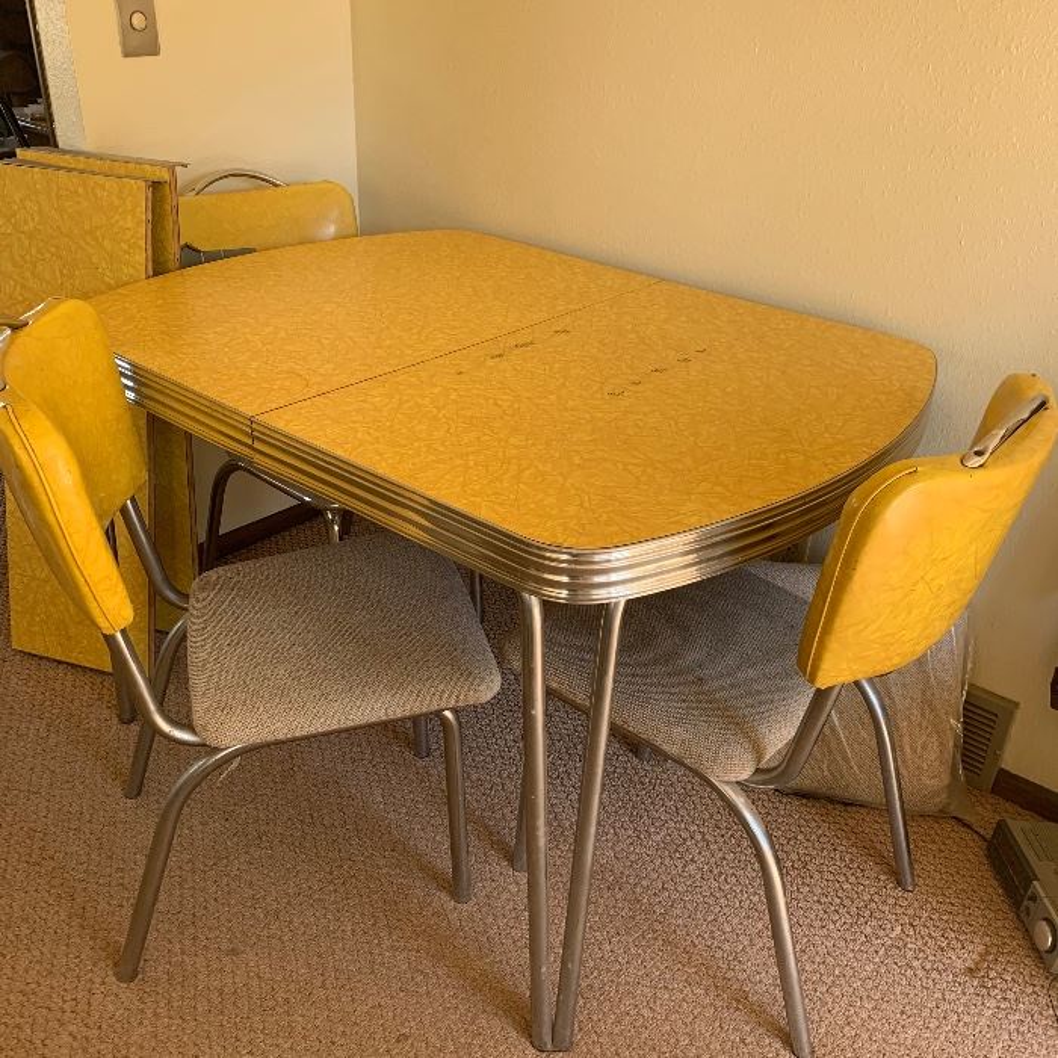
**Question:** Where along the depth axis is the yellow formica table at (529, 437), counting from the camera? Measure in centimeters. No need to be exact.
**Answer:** 205 cm

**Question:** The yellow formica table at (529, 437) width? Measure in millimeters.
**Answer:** 989 mm

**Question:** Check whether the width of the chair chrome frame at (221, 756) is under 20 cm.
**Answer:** no

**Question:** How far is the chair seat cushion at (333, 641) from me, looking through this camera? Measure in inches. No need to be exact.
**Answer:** 85 in

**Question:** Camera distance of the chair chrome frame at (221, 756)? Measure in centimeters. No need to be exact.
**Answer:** 204 cm

